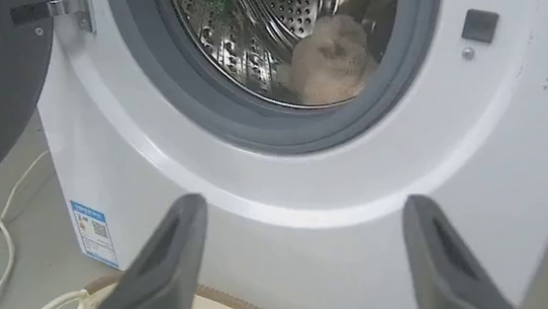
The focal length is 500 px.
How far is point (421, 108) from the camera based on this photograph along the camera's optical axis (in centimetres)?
41.9

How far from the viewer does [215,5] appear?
0.805m

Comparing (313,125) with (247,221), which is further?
(247,221)

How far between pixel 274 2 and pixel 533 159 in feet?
1.934

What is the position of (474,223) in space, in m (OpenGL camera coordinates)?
(0.175, -0.060, -0.422)

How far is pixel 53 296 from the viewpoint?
0.763 m

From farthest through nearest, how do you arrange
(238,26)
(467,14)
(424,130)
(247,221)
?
1. (238,26)
2. (247,221)
3. (424,130)
4. (467,14)

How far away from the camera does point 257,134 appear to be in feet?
1.713

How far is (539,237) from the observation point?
0.399 m

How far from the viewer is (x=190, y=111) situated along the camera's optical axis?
0.558 m

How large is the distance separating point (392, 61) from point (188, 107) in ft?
0.801

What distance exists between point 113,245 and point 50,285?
0.143 m

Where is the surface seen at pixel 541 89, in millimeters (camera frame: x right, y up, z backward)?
(190, 46, -346)

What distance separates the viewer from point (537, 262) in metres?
0.412

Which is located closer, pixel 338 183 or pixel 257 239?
pixel 338 183

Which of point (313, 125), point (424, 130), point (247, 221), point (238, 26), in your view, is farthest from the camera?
point (238, 26)

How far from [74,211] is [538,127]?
631mm

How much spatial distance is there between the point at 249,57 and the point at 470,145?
0.494 meters

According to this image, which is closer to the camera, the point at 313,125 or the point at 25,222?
the point at 313,125

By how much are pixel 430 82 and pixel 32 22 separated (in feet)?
1.306

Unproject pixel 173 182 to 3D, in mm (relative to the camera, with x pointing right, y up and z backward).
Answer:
(-121, -34, -596)

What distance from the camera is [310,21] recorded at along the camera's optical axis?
84.2 centimetres

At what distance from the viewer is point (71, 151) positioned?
672mm
